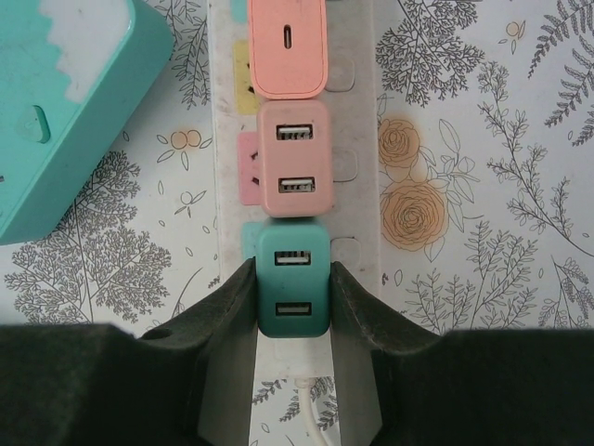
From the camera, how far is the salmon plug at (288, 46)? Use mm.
around 127 millimeters
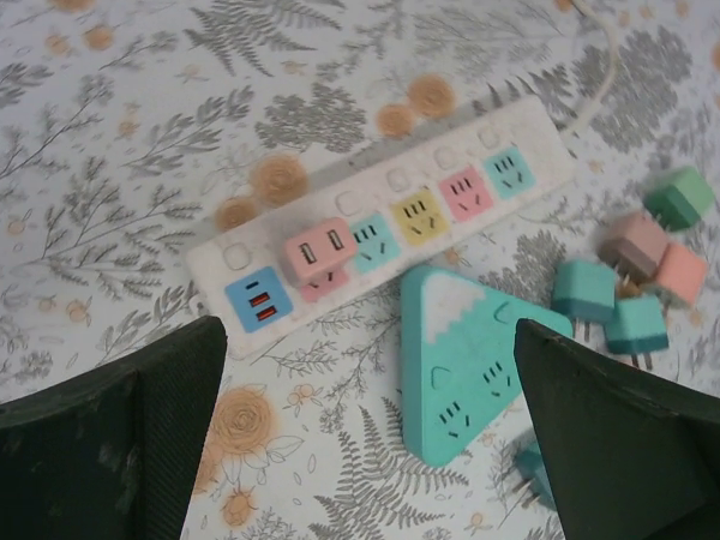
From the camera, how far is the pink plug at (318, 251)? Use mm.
around 271 millimeters
